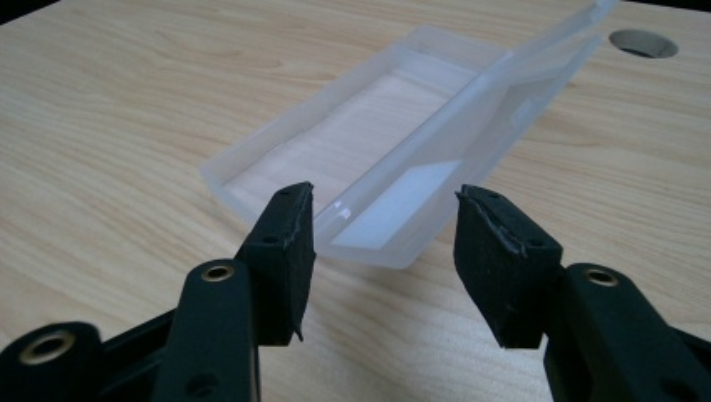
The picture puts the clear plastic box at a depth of 0.22 m.
